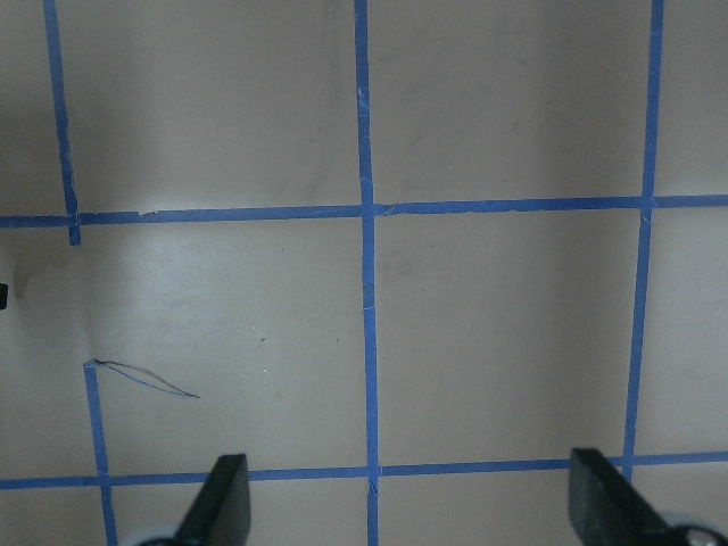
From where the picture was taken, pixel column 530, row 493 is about 50 cm away.
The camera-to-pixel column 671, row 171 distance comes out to 45 cm.
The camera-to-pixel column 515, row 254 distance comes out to 46 cm.
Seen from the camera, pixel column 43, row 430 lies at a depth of 47 cm.
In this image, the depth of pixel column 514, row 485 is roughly 50 cm.
